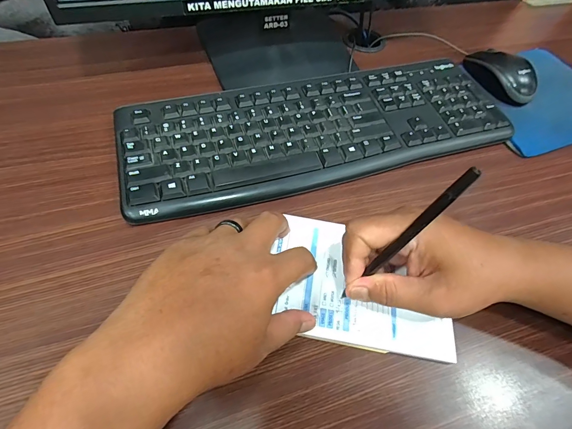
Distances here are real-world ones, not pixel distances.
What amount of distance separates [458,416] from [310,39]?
1.527ft

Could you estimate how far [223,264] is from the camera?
0.20 m

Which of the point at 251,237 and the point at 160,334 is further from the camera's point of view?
the point at 251,237

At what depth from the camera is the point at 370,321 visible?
0.26 metres

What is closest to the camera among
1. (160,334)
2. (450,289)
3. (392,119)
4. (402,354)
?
(160,334)

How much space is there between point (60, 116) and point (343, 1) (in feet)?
1.20

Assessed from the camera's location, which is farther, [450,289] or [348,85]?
[348,85]

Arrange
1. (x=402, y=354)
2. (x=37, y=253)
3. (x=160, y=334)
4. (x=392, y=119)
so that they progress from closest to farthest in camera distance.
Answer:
1. (x=160, y=334)
2. (x=402, y=354)
3. (x=37, y=253)
4. (x=392, y=119)

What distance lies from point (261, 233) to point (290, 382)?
0.11 m

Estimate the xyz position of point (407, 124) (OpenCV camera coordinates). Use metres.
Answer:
(0.139, -0.103, 0.373)

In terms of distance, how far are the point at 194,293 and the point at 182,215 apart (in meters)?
0.14

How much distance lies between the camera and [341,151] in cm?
34.4

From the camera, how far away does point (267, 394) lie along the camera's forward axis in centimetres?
23.6

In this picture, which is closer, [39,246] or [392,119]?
[39,246]

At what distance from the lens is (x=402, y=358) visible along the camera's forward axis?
255 millimetres

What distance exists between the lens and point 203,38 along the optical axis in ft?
1.52

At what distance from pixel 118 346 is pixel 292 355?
0.449ft

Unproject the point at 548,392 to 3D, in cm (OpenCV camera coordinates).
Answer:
(20.1, 13.6, 25.0)

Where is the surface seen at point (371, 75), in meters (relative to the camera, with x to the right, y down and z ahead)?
(0.109, -0.176, 0.414)

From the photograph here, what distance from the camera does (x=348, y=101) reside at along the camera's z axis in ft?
1.26

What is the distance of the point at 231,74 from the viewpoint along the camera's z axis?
419mm

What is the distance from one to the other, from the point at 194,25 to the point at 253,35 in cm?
9.5

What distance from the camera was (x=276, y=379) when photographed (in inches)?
9.54
